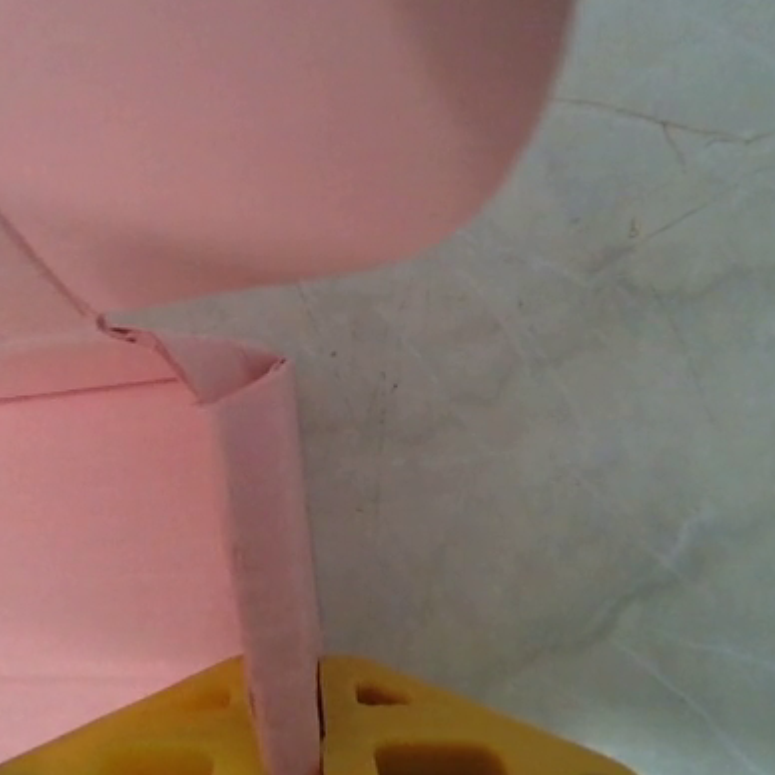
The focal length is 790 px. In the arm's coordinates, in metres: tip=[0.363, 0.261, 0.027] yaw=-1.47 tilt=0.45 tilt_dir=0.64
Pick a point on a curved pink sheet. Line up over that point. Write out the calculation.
Curved pink sheet: at (158, 104)
Where the gripper would land: (322, 657)
Offset right in the picture ≈ -0.019 m
Offset up in the picture ≈ 0.073 m
Picture right, in the arm's axes = (cos(yaw), sin(yaw)) = (cos(-1.47), sin(-1.47)) = (0.101, -0.995)
Picture up, in the arm's axes = (-sin(yaw), cos(yaw)) = (0.995, 0.101)
Move = offset right × picture right + offset up × picture up = -0.019 × (0.101, -0.995) + 0.073 × (0.995, 0.101) = (0.071, 0.026) m
Target = tip + move = (0.363, 0.261) + (0.071, 0.026) = (0.434, 0.287) m
Distance to move = √(0.071² + 0.026²) = 0.076 m
Lined up to begin with (within 0.02 m)? 0.076 ≥ 0.02, so no
